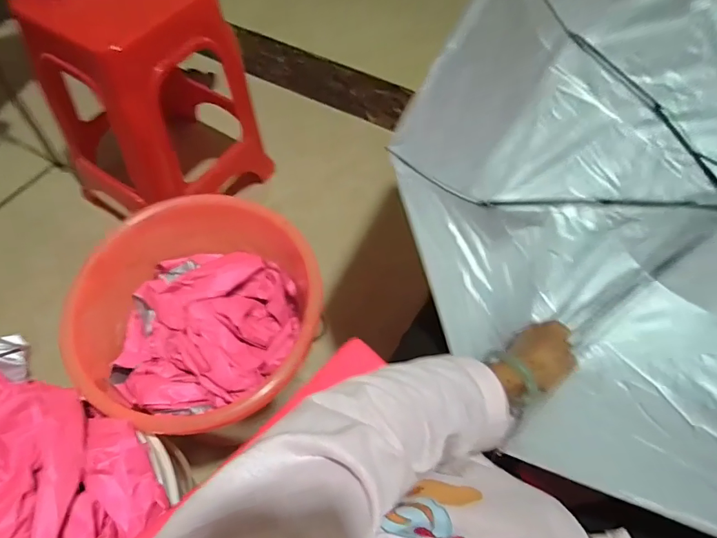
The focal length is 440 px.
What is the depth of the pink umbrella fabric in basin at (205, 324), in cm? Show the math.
Endpoints: (125, 331), (299, 331)
Physical size ≈ 30.2 cm
Apparent size = 299 - 125 = 174 px
Distance from the camera = focal length * physical size / apparent size = 440 * 30.2 / 174 = 76.4 cm
